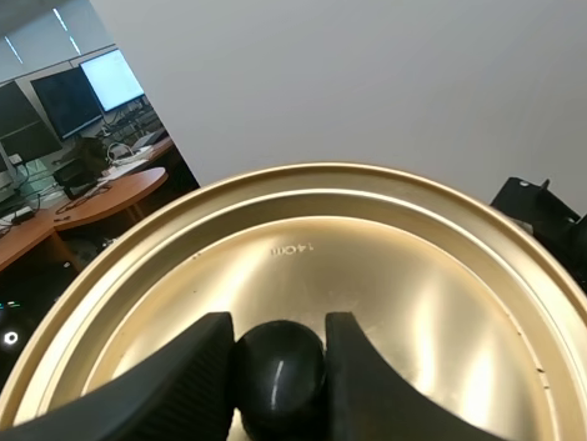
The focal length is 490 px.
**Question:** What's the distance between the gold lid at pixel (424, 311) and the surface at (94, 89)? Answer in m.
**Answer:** about 3.637 m

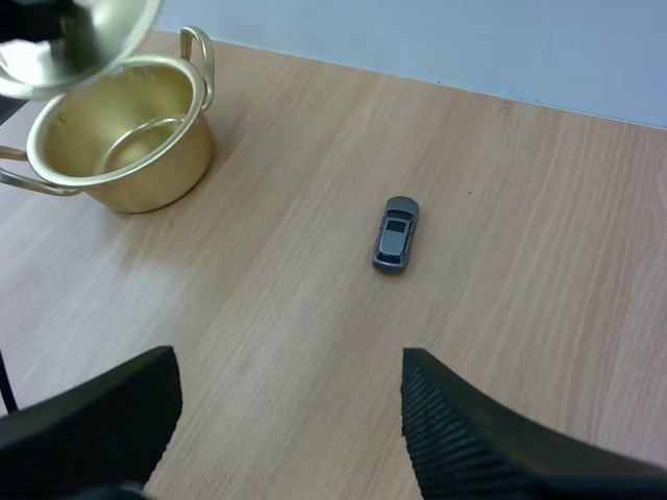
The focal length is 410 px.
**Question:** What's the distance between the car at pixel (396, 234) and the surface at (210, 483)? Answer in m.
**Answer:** about 0.213 m

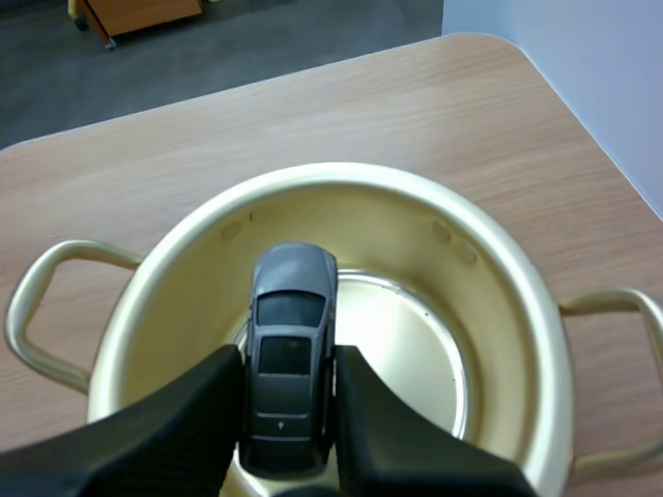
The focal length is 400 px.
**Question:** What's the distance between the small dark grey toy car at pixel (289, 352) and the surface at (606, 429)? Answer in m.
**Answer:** about 0.160 m

